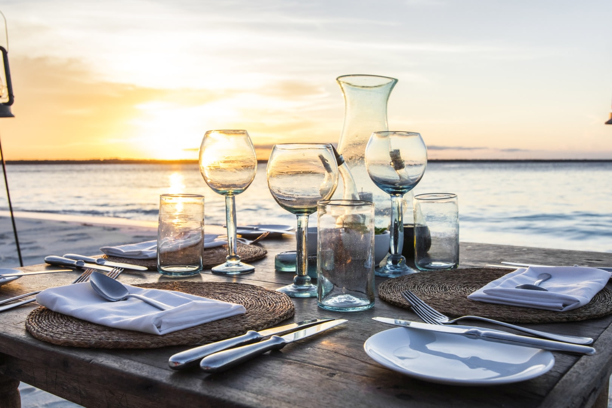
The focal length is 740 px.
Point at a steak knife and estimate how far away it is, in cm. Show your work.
Pixel: (493, 336)
Endpoints: (372, 317), (594, 350)
Size in pixels = √((594 - 372)² + (350 - 317)²) = 224 px
Physical size ≈ 22.2 cm
Depth = focal length × physical size / size in pixels = 740 × 22.2 / 224 = 73.3 cm
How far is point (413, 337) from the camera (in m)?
0.751
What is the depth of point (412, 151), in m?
1.131
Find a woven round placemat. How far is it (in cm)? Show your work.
Pixel: (211, 331)
Endpoints: (33, 335), (292, 304)
Size in pixels = √((292 - 33)² + (335 - 304)²) = 261 px
Physical size ≈ 29.5 cm
Depth = focal length × physical size / size in pixels = 740 × 29.5 / 261 = 83.6 cm
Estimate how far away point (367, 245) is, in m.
0.900
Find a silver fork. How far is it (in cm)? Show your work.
Pixel: (444, 319)
Endpoints: (403, 297), (592, 341)
Size in pixels = √((592 - 403)² + (341 - 297)²) = 194 px
Physical size ≈ 22.6 cm
Depth = focal length × physical size / size in pixels = 740 × 22.6 / 194 = 86.2 cm
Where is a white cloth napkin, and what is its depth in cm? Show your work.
Pixel: (137, 308)
Endpoints: (36, 300), (241, 313)
Size in pixels = √((241 - 36)² + (313 - 300)²) = 205 px
Physical size ≈ 23.9 cm
Depth = focal length × physical size / size in pixels = 740 × 23.9 / 205 = 86.3 cm
